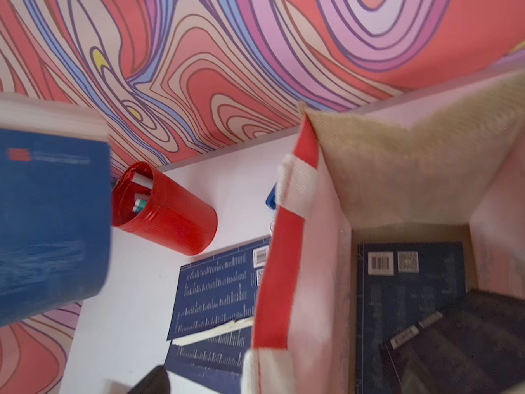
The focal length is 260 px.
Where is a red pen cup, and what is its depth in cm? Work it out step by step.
Position in the image: (177, 221)
Opposite edges: (147, 238), (180, 186)
Span in pixels = sqrt((180 - 147)**2 + (238 - 186)**2) = 62 px
True span ~ 9.8 cm
Distance = focal length * true span / span in pixels = 260 * 9.8 / 62 = 41.1 cm
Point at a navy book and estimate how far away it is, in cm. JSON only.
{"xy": [492, 339], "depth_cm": 19.4}
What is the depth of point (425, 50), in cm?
41.4
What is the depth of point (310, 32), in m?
0.401
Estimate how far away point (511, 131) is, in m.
0.183
